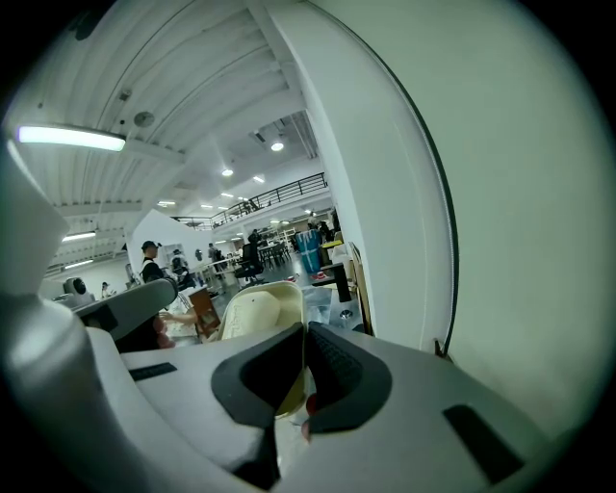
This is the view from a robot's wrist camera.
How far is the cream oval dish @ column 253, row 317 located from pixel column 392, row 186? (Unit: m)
0.378 metres
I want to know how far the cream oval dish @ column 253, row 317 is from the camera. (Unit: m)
0.127 metres
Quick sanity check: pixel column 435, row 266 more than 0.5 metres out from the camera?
no
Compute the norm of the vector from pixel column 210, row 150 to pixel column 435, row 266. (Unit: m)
2.577 metres
